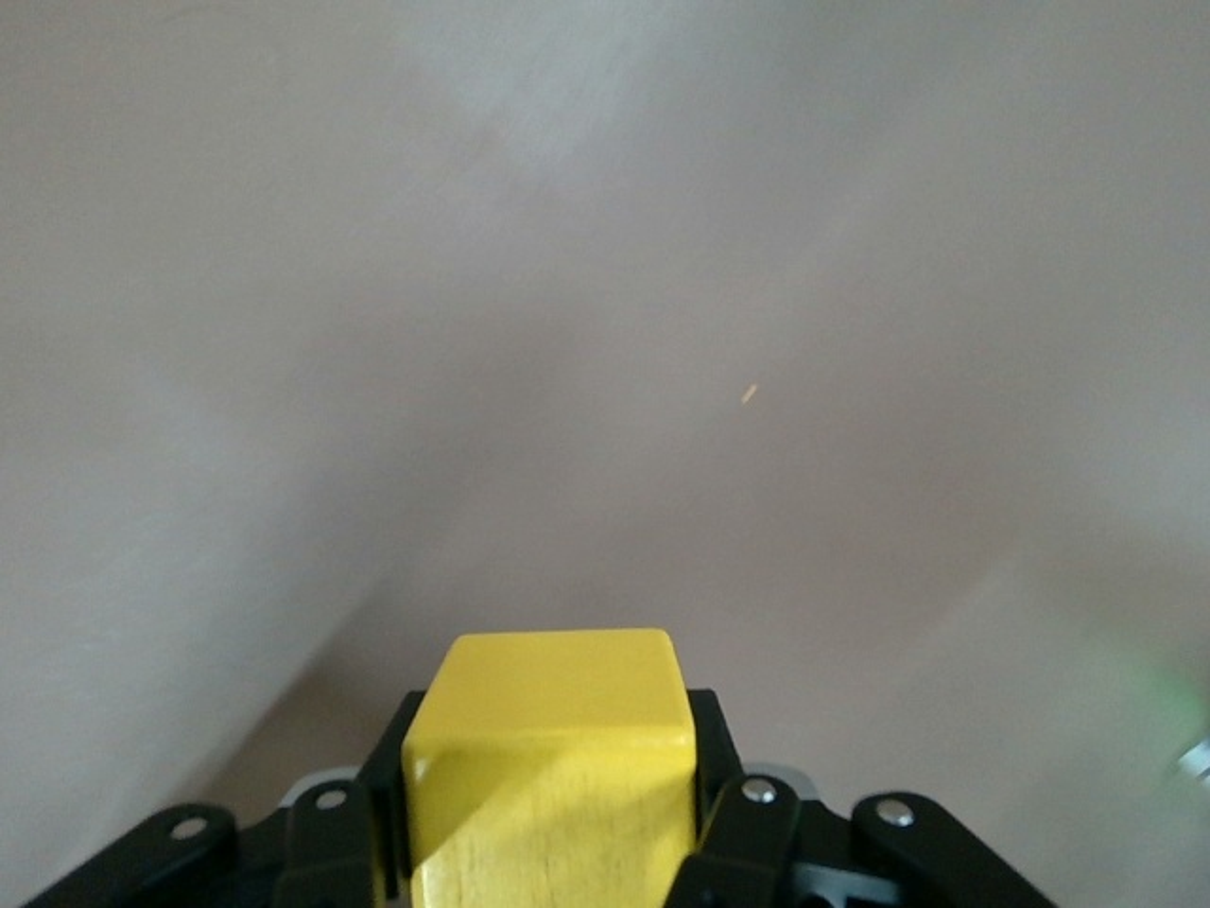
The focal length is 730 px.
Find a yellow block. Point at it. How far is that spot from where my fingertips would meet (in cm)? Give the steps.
Where the fingertips would meet: at (561, 723), depth ≈ 16.4 cm
Yellow block: at (553, 757), depth ≈ 11.7 cm
Forward = object depth − fingertip depth = 11.7 − 16.4 = -4.7 cm
Right of the fingertips ≈ 0.2 cm
Down from the fingertips ≈ -1.1 cm
Total distance = √(forward² + right² + down²) = √((-4.7)² + 0.2² + (-1.1)²) = 4.8 cm
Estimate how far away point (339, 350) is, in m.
0.389
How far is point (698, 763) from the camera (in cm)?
12.7
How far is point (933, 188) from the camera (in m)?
0.414
